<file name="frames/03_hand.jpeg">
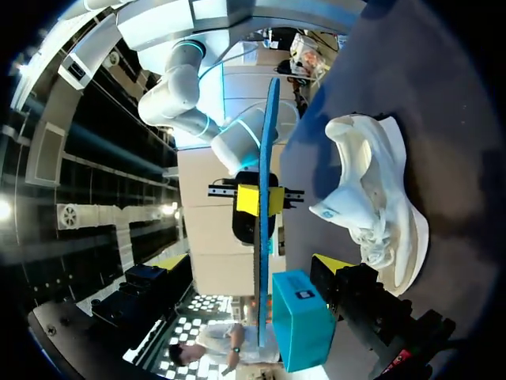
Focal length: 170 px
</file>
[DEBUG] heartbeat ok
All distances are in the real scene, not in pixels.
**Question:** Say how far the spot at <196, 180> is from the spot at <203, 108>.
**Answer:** As the crow flies, the spot at <196, 180> to the spot at <203, 108> is 0.96 meters.

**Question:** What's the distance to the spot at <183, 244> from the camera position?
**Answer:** From the viewpoint of this photo, the spot at <183, 244> is 6.80 meters away.

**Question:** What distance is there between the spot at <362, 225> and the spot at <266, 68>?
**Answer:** Taking depth into account, the spot at <362, 225> and the spot at <266, 68> are 3.04 meters apart.

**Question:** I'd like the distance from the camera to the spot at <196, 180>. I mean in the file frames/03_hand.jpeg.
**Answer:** The camera is separated from the spot at <196, 180> by 2.20 meters.

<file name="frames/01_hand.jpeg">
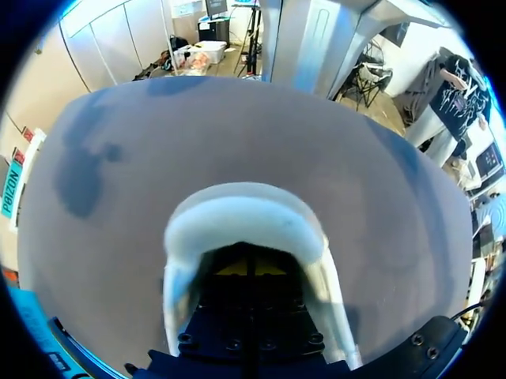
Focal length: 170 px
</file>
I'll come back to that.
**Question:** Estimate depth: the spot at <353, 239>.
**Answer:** The depth of the spot at <353, 239> is 0.15 meters.

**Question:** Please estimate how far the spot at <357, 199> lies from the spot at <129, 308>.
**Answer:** As the crow flies, the spot at <357, 199> to the spot at <129, 308> is 0.29 meters.

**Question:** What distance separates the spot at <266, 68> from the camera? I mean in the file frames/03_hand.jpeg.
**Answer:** Relative to the camera, the spot at <266, 68> sits at a depth of 2.27 meters.

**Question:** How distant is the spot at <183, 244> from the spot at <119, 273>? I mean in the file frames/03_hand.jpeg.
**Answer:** The straight-line distance between the spot at <119, 273> and the spot at <183, 244> is 3.49 meters.

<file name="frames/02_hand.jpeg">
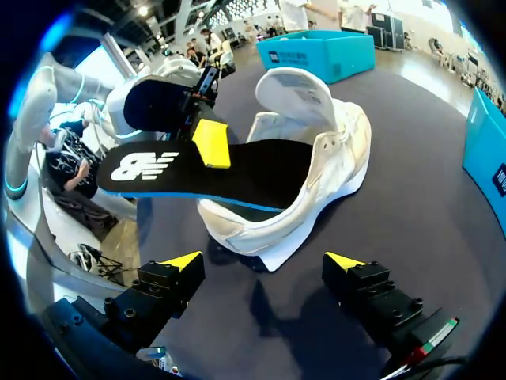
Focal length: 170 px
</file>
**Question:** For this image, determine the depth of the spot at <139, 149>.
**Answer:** The z-distance from the camera to the spot at <139, 149> is 0.09 meters.

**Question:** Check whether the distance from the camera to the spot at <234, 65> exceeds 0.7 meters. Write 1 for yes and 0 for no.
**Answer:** 1

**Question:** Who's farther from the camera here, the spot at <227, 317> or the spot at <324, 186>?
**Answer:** Between the spot at <227, 317> and the spot at <324, 186>, the greater distance from the camera belongs to the spot at <227, 317>.

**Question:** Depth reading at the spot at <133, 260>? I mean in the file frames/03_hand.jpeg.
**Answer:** The camera depth at the spot at <133, 260> is 4.15 meters.

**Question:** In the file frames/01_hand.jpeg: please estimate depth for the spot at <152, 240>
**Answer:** The spot at <152, 240> appears at a camera distance of 0.14 meters.

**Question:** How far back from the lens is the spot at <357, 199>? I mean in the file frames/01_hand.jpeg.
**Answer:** The image puts the spot at <357, 199> at a depth of 0.17 meters.

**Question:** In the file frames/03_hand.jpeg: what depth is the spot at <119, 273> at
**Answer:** The spot at <119, 273> appears at a camera distance of 3.43 meters.

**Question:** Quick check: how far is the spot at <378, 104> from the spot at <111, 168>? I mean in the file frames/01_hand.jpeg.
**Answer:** The actual distance between the spot at <378, 104> and the spot at <111, 168> is close to 2.63 meters.

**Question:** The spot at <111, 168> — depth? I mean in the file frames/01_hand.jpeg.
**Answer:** The spot at <111, 168> is at a depth of 0.17 meters.

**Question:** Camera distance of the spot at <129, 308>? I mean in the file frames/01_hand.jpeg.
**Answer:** The spot at <129, 308> appears at a camera distance of 0.11 meters.

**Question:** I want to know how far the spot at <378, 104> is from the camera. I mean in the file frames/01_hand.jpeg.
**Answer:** The spot at <378, 104> has a depth from the camera of 1.54 meters.

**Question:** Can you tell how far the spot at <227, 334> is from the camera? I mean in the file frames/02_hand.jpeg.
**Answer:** Along the camera's viewing axis, the spot at <227, 334> is 0.16 meters out.

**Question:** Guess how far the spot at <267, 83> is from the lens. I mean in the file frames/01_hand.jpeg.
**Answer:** Seen from the camera, the spot at <267, 83> lies at a depth of 0.24 meters.

